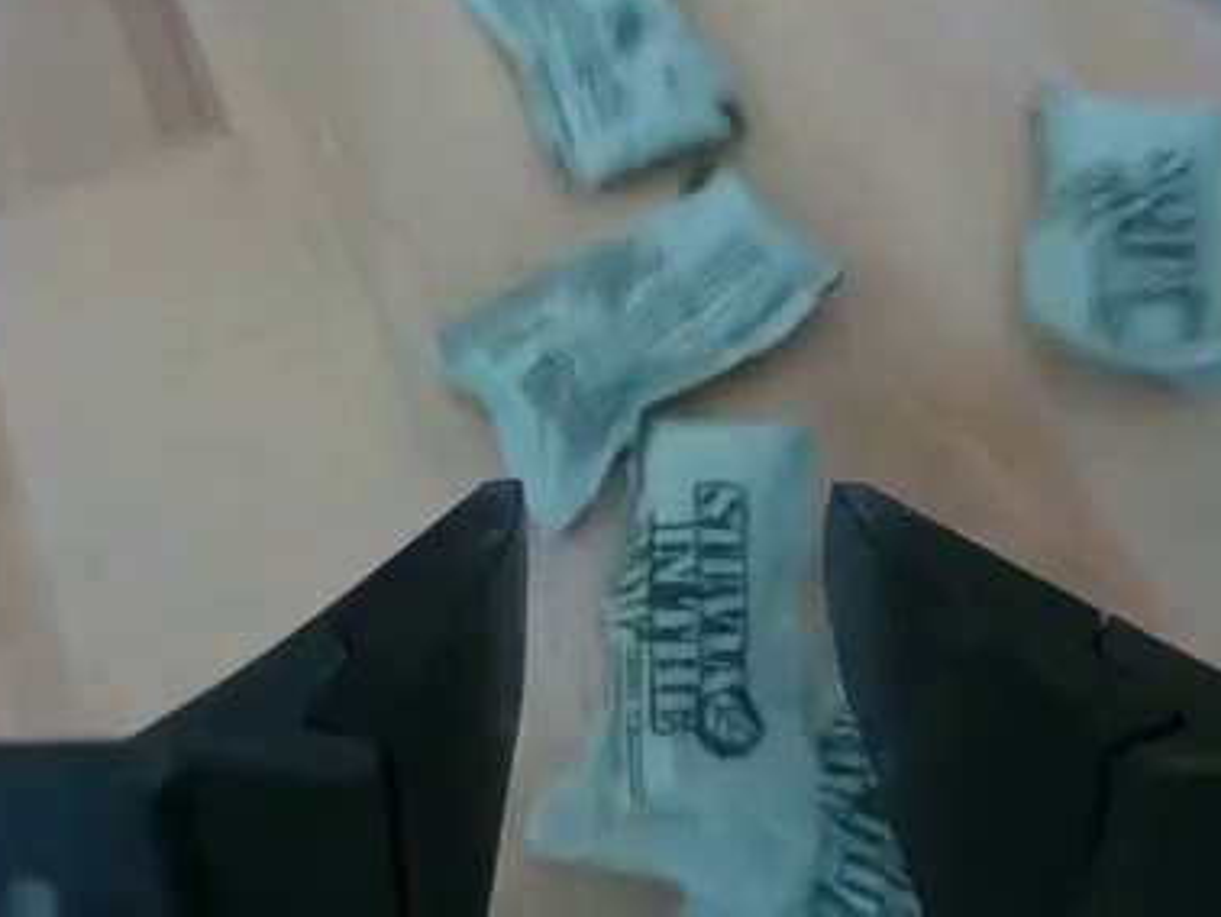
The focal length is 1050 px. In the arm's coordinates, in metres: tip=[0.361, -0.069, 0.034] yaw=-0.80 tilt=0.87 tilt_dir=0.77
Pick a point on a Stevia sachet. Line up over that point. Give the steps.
Stevia sachet: at (696, 634)
Going straight down, the gripper lands at: (668, 591)
Gap right in the image ≈ 0.002 m
Gap up in the image ≈ -0.005 m
Image right, in the arm's axes = (cos(yaw), sin(yaw)) = (cos(-0.80), sin(-0.80)) = (0.697, -0.717)
Image up, in the arm's axes = (-sin(yaw), cos(yaw)) = (0.717, 0.697)
Move = gap right × image right + gap up × image up = 0.002 × (0.697, -0.717) + (-0.005) × (0.717, 0.697) = (-0.002, -0.005) m
Target = tip + move = (0.361, -0.069) + (-0.002, -0.005) = (0.359, -0.074) m
Distance to move = √((-0.002)² + (-0.005)²) = 0.005 m
Lined up already (within 0.02 m)? 0.005 < 0.02, so yes
